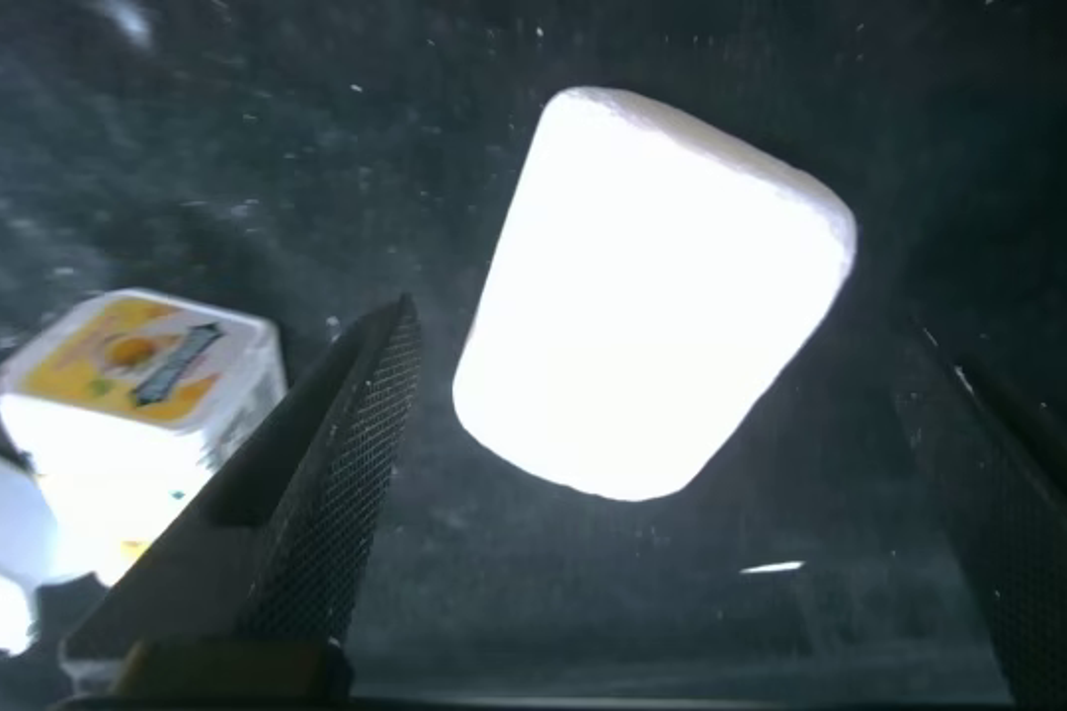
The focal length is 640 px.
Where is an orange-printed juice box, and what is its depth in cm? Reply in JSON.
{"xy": [139, 395], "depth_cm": 13.6}
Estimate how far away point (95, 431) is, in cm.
13.3
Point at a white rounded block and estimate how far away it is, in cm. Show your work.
Pixel: (651, 297)
Opposite edges: (495, 253), (794, 357)
Apparent size = sqrt((794 - 495)^2 + (357 - 253)^2) = 317 px
True size ≈ 6.0 cm
Distance from the camera = focal length * true size / apparent size = 640 * 6.0 / 317 = 12.1 cm
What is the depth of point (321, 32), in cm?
11.1
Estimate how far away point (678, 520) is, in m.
0.192
